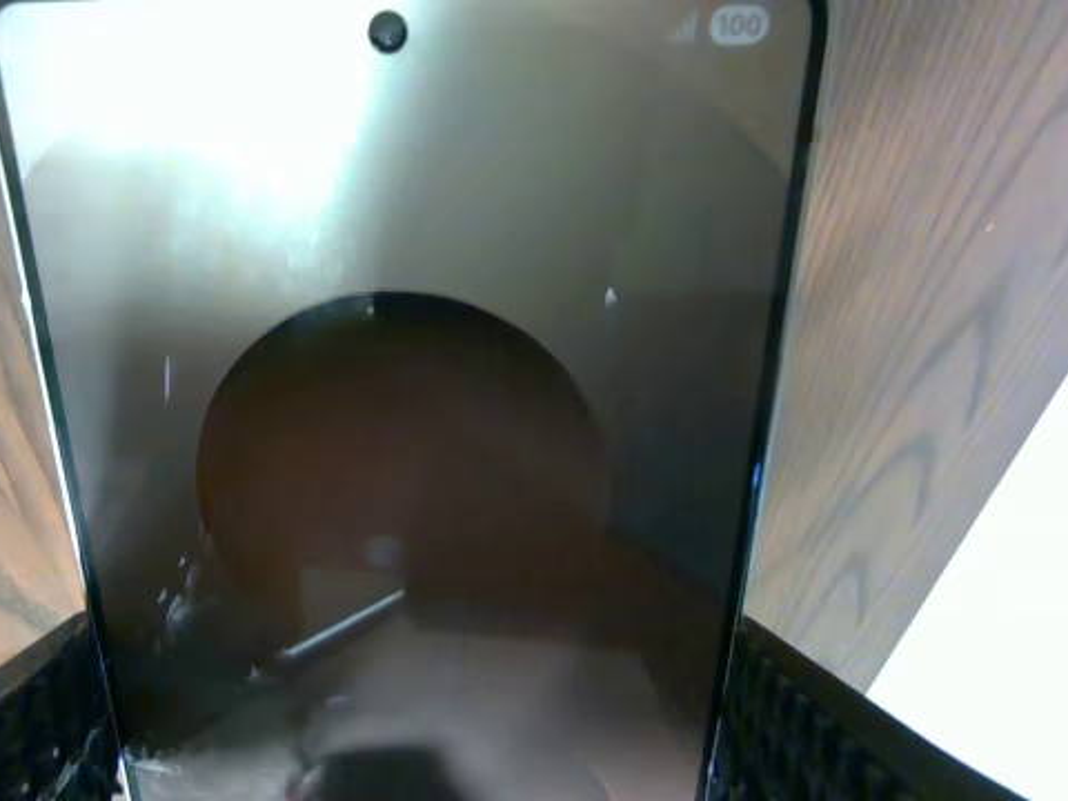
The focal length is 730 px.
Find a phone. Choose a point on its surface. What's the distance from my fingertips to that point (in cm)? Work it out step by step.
Where the fingertips would meet: at (425, 658), depth ~ 9.5 cm
Phone: at (406, 223), depth ~ 6.9 cm
Forward = object depth - fingertip depth = 6.9 - 9.5 = -2.6 cm
Right of the fingertips ~ -0.2 cm
Down from the fingertips ~ -5.1 cm
Distance = sqrt(forward**2 + right**2 + down**2) = sqrt((-2.6)**2 + (-0.2)**2 + (-5.1)**2) = 5.7 cm
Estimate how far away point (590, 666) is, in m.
0.086
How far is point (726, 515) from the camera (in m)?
0.079
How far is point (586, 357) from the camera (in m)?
0.073
